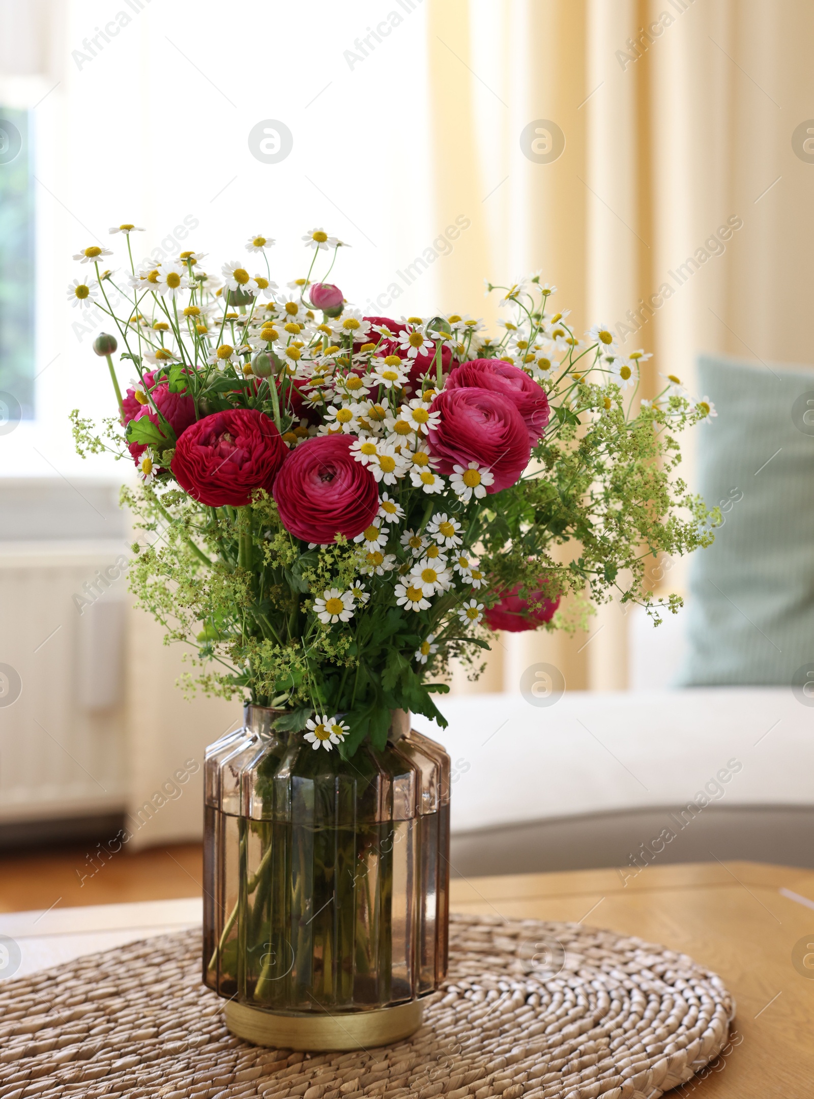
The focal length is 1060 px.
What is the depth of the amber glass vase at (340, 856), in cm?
63.7
